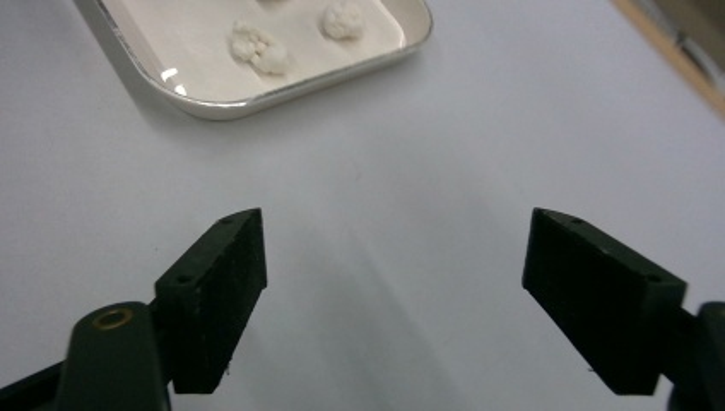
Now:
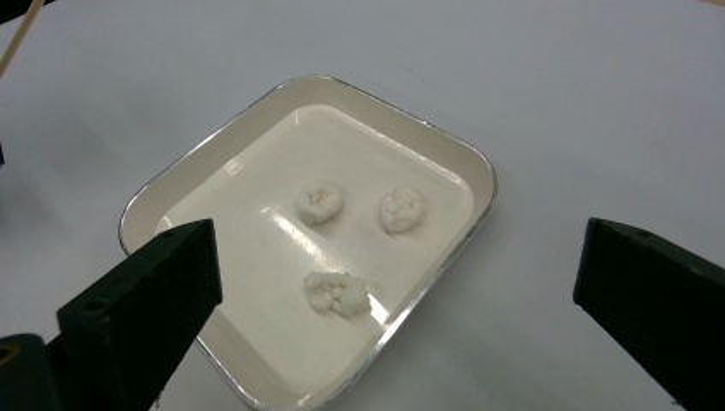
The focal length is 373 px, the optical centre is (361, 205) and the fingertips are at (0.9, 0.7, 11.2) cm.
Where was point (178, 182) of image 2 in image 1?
out of view
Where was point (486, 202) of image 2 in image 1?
[414, 41]
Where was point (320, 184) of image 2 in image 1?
out of view
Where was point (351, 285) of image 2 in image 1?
[277, 44]
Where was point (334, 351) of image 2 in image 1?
[238, 92]
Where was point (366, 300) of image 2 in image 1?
[284, 65]
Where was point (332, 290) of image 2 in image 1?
[257, 42]
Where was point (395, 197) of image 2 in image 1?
[343, 5]
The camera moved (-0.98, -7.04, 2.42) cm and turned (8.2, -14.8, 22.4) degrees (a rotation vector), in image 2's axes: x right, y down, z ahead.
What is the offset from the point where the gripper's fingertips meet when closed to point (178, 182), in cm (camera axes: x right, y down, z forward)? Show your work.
Match in image 1: out of view, so can't triangulate
Depth ≈ 20.7 cm
Right of the camera = (x - centre x) · depth / focal length = (178 - 361) · 20.7 / 373 = -10.2 cm
Down from the camera = (y - centre y) · depth / focal length = (182 - 205) · 20.7 / 373 = -1.3 cm
From the fingertips = (right, down, depth) - fingertips = (-10.2, -1.3, 20.7) - (0.9, 0.7, 11.2) = (-11.1, -2.0, 9.5) cm
Would closing now pinch that exact spot? no
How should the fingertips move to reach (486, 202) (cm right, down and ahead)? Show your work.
Match in image 1: (414, 41)
Lens distortion: small
Corrected for the turn = (414, 41) rotated by (-8.2, 14.8, -22.4) degrees = (452, 68)
Disparity in y = 68 - 202 = -134 px
Pixels from centre = 68 - 205 = -137 px
Depth = (focal length · move down - pixels from centre · move ahead) / disparity = (373 · (-7.04) - (-137) · 2.42) / (-134) = (-2625.92 - (-331.54)) / (-134) = -2294.38 / (-134) = 17.1 cm
Right of the camera = (x - centre x) · depth / focal length = (486 - 361) · 17.1 / 373 = 5.7 cm
Down from the camera = (y - centre y) · depth / focal length = (202 - 205) · 17.1 / 373 = -0.1 cm
From the fingertips = (right, down, depth) - fingertips = (5.7, -0.1, 17.1) - (0.9, 0.7, 11.2) = (4.8, -0.8, 5.9) cm
Would closing now pinch that exact spot? no
